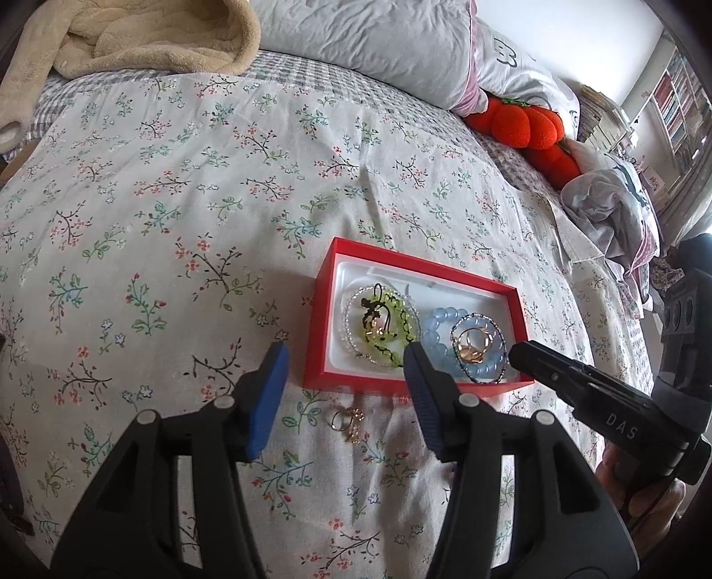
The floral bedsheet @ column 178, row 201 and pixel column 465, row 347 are 11in apart.
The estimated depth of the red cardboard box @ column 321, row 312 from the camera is 6in.
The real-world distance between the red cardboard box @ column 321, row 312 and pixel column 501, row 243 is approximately 14in.
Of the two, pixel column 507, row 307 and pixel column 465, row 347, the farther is pixel column 507, row 307.
